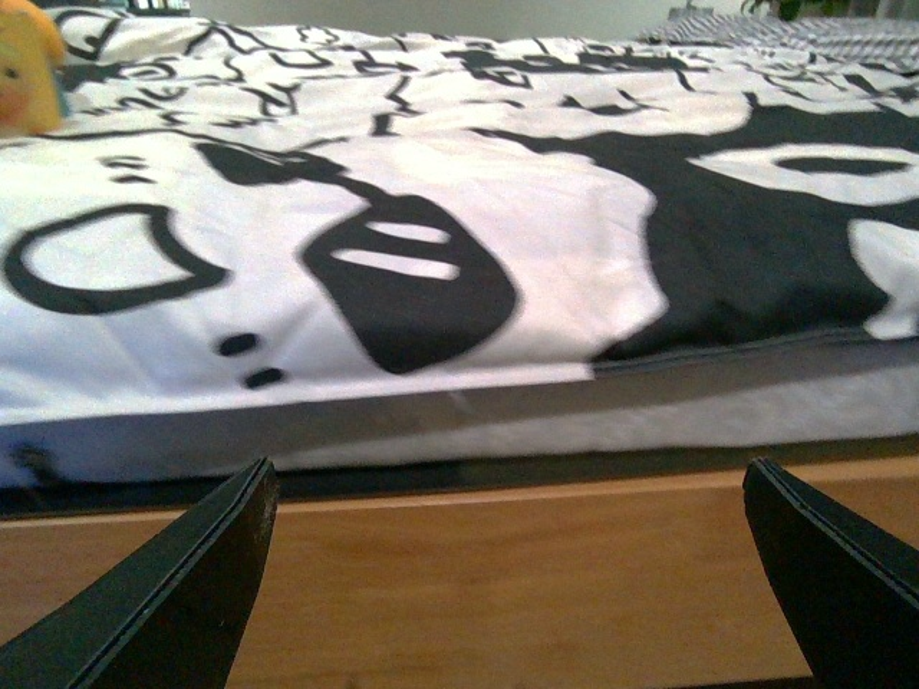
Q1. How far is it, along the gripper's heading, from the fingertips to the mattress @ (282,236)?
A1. 132 millimetres

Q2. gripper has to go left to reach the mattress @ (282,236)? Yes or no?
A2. yes

